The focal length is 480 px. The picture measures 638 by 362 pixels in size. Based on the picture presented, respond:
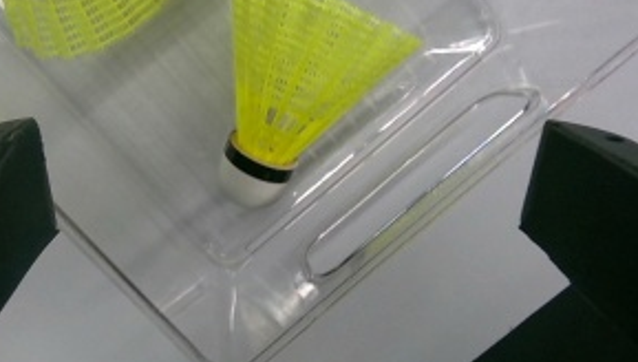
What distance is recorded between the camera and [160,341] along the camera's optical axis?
0.20m

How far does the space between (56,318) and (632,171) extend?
20.2 cm

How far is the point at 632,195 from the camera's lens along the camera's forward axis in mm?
75

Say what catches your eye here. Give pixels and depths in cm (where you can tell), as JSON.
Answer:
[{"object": "clear plastic tray", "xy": [572, 43]}, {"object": "yellow shuttlecock", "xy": [296, 76], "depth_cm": 14.5}]

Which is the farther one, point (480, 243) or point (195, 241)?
point (480, 243)

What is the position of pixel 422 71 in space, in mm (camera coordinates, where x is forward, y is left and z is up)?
(201, -42, 45)

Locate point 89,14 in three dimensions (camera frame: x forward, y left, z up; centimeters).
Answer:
(15.9, 8.1, 5.9)

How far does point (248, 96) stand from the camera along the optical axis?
152mm

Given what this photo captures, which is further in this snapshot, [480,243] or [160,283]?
[480,243]

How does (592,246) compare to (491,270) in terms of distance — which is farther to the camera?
(491,270)

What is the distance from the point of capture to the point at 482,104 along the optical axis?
210mm

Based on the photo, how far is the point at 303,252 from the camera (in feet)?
0.68

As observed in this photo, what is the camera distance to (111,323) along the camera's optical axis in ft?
0.64

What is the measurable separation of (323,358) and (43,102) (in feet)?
0.53

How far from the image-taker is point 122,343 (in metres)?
0.20

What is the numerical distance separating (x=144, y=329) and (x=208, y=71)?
0.11 meters

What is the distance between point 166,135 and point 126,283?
0.212 feet

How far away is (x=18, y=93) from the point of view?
0.17m
